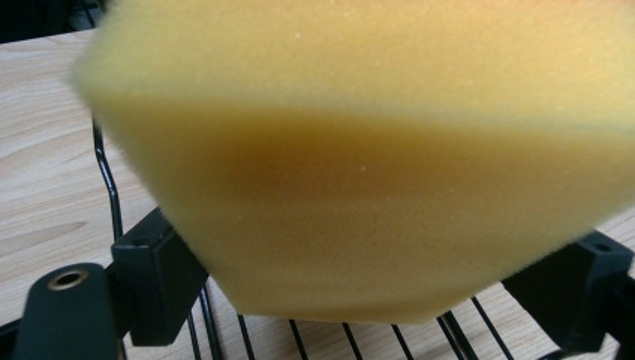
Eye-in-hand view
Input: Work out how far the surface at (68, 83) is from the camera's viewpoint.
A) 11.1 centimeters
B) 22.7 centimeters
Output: B)
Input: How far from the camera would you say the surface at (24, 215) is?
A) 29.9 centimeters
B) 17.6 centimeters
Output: B)
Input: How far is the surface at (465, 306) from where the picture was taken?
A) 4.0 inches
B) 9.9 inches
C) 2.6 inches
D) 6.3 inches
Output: D)
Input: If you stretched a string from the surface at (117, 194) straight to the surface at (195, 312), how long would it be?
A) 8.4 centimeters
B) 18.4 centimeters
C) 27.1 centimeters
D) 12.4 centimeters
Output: A)
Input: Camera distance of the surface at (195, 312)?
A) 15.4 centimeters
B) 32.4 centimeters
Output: A)
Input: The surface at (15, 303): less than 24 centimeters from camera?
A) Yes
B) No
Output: A)
